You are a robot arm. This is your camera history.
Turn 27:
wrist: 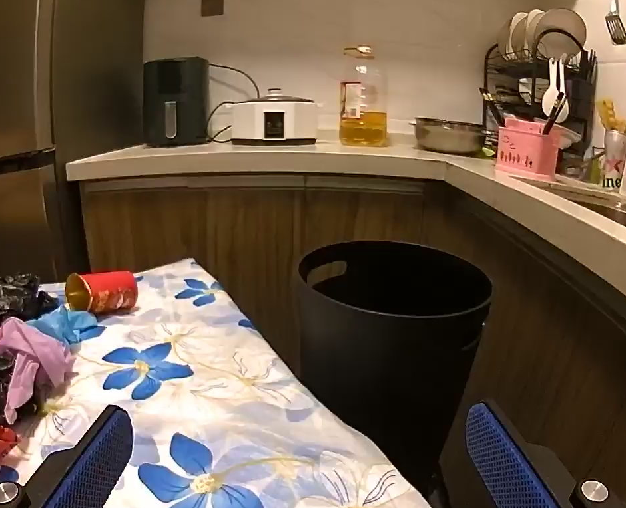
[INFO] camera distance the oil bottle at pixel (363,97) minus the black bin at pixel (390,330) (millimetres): 870
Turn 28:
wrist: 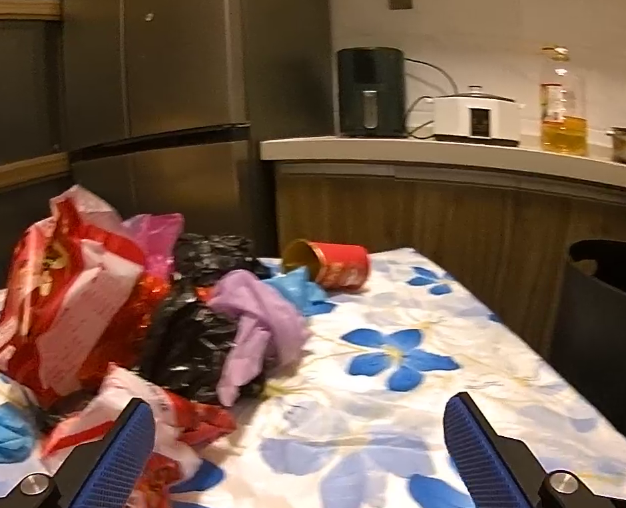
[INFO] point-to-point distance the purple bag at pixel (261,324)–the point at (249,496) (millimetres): 120
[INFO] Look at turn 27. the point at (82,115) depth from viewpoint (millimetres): 991
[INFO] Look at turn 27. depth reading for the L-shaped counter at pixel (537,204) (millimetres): 506
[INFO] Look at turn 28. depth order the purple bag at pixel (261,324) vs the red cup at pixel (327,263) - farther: red cup
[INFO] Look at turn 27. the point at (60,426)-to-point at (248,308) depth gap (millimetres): 810
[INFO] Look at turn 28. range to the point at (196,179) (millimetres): 997
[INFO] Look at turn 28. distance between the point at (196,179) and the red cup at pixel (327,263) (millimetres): 690
